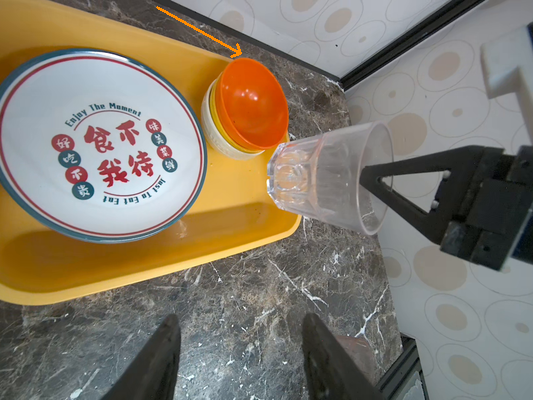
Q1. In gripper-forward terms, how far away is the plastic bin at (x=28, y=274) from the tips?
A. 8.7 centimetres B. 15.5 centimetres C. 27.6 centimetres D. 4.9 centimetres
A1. A

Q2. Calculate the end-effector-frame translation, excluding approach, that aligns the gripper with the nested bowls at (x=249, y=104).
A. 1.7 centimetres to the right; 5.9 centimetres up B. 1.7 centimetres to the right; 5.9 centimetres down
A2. A

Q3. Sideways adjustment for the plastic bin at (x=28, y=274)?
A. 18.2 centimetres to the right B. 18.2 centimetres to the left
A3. B

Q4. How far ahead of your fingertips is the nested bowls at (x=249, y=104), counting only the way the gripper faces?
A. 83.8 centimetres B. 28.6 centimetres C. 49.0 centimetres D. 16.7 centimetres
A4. B

